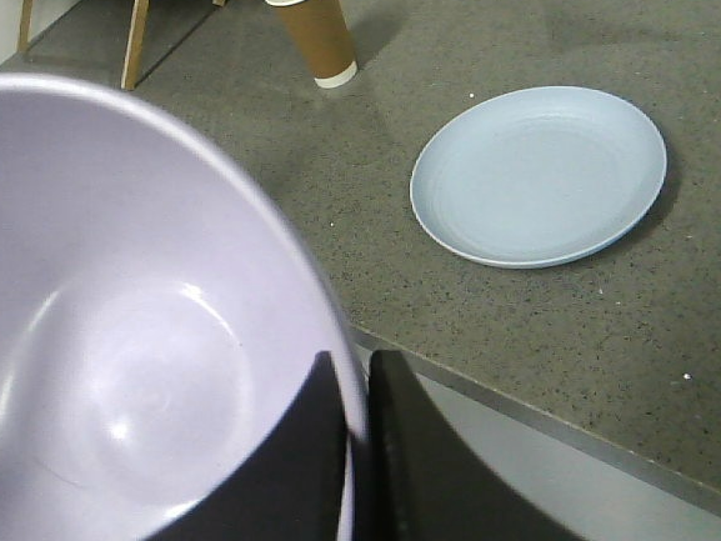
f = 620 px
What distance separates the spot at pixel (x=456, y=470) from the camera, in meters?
0.078
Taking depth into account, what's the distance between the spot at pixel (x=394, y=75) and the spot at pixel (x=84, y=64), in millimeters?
646
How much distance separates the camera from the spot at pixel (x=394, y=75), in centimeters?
77.4
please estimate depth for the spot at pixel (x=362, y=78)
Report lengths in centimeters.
79.5
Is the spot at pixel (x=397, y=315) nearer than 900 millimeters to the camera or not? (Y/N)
Y
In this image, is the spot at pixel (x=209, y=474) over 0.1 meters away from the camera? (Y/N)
Y
